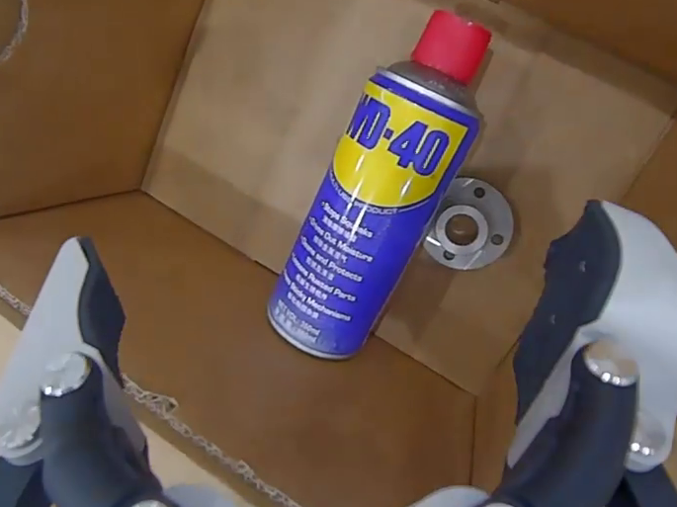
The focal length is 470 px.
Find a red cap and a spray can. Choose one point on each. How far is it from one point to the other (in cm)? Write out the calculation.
Red cap: pixel (454, 45), depth ≈ 23.1 cm
Spray can: pixel (405, 143), depth ≈ 22.8 cm
Offset in the image plane ≈ 5.5 cm
Depth offset = 23.1 - 22.8 = 0.3 cm
Straight-line distance = √(offset in the image plane² + depth offset²) = √(5.5² + 0.3²) = 5.5 cm
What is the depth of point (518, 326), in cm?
29.2
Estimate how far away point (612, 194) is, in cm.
26.0
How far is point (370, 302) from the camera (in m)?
0.262
